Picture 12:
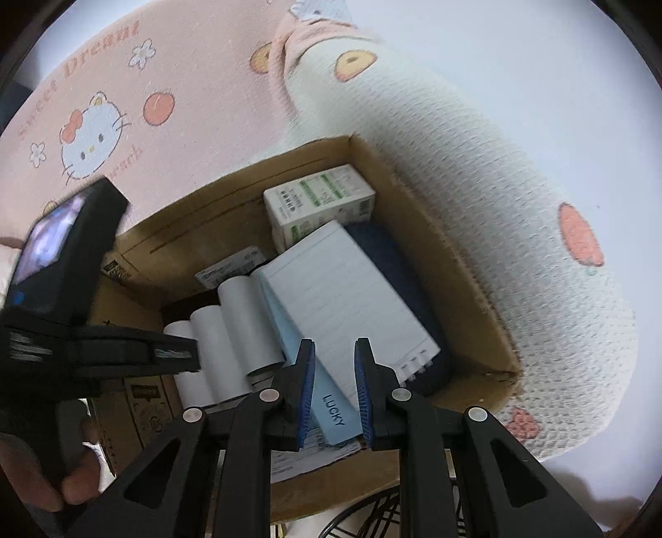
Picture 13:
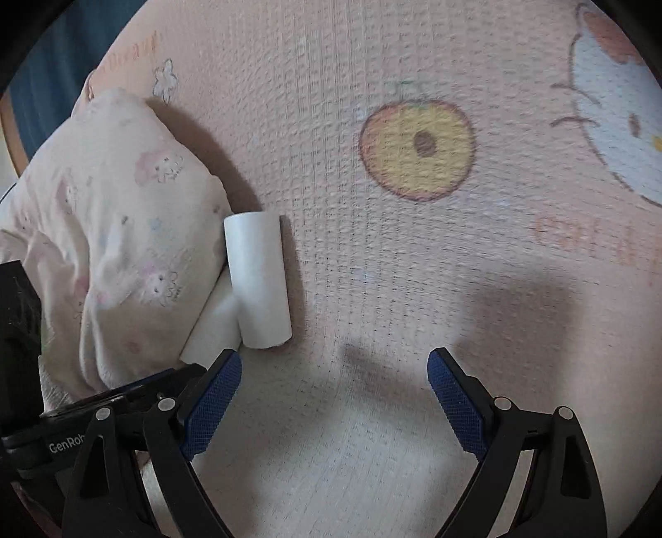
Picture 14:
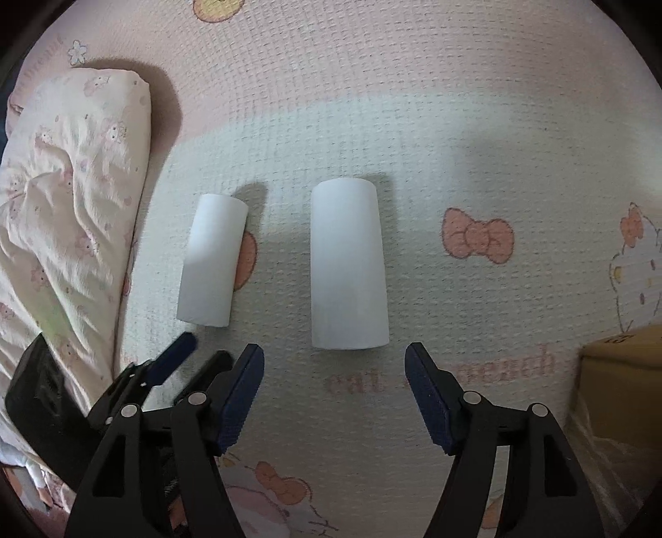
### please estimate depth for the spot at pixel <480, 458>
~5.0 cm

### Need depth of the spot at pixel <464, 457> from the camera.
~5.2 cm

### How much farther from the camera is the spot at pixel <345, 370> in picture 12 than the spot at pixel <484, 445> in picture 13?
11.2 cm

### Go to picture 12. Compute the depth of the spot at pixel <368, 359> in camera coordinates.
~9.5 cm

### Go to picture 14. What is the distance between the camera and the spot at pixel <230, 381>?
~8.5 cm

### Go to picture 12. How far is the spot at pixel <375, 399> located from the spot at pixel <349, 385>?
~9.9 cm

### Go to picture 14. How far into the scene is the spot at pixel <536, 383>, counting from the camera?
~12.9 cm

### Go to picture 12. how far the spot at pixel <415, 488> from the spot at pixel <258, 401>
~5.5 cm

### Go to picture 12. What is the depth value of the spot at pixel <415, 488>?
~3.9 cm

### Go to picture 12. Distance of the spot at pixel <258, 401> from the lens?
~7.4 cm

